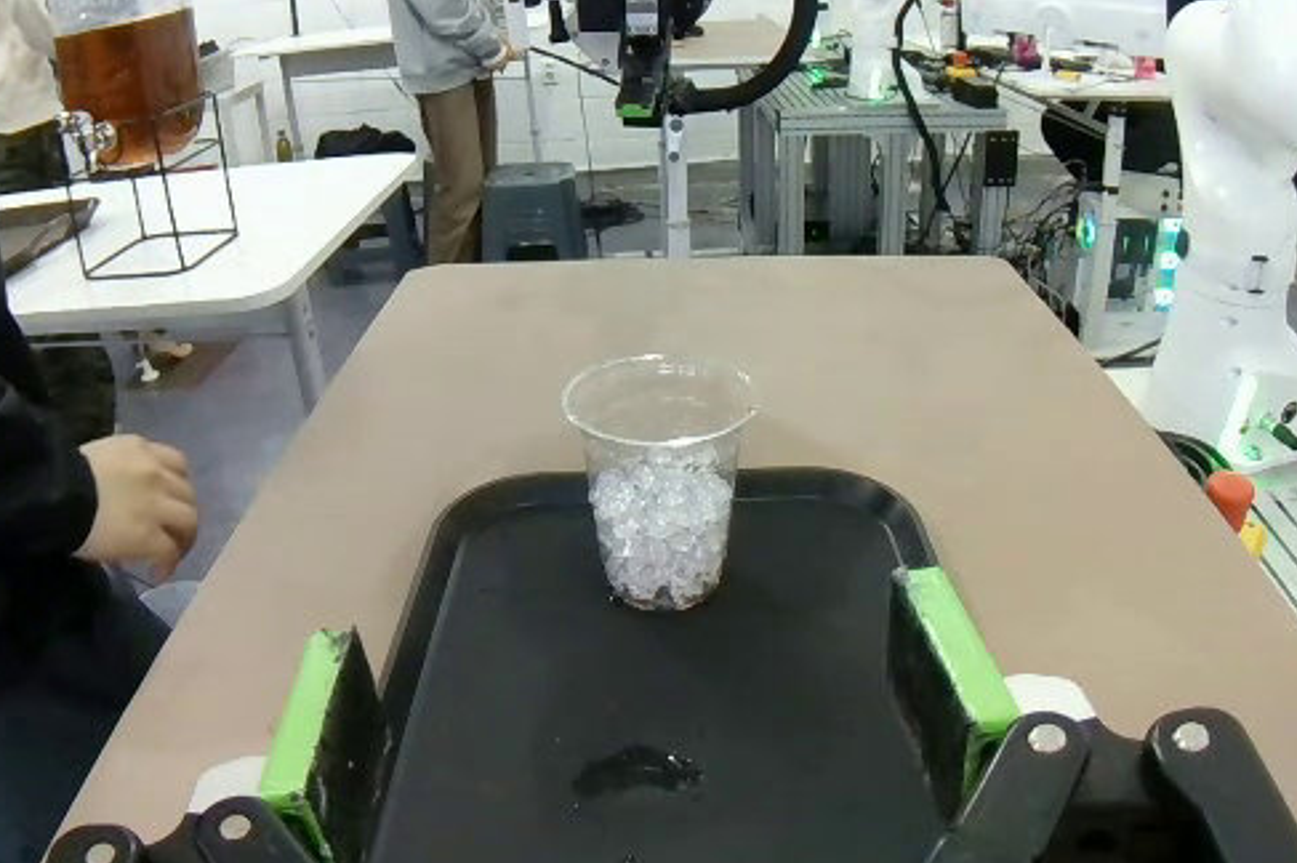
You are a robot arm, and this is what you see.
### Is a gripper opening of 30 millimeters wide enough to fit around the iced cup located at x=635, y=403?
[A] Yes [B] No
B

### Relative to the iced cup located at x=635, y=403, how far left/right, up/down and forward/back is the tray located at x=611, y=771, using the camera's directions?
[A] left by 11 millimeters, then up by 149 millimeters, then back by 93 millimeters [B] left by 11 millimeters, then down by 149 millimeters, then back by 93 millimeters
B

